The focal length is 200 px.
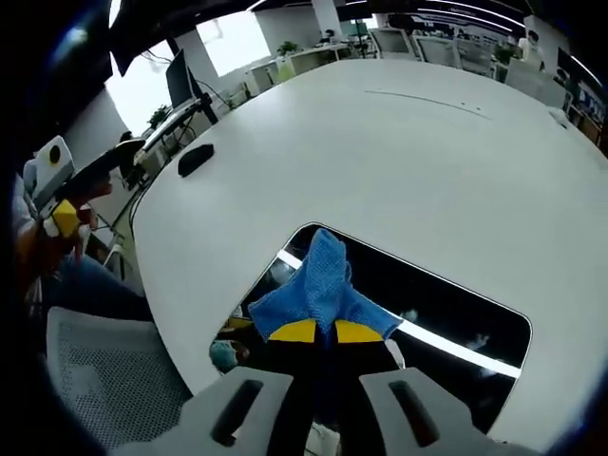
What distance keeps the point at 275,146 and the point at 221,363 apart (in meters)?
0.31

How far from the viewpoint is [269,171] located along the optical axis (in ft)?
0.88

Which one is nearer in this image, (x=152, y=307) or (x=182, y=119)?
(x=152, y=307)

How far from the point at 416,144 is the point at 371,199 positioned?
12.0cm

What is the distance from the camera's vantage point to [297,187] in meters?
0.23

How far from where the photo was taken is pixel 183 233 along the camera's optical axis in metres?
0.25

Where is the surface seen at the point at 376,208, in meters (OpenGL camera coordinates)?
(0.060, 0.020, -0.182)

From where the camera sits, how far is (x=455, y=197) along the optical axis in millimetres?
164

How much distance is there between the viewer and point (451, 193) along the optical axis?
0.551 feet

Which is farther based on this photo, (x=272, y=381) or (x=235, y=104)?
(x=235, y=104)

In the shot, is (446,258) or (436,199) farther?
(436,199)

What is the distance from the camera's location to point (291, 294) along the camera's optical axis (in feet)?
0.36

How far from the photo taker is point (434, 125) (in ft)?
0.81

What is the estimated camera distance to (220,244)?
21.0cm

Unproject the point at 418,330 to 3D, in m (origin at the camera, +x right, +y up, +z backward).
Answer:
(0.070, -0.067, -0.109)

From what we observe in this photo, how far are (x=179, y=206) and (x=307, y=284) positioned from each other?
31.9 cm

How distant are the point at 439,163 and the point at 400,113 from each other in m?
0.16

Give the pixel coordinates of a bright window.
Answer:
(233, 40)

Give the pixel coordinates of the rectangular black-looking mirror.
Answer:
(427,294)
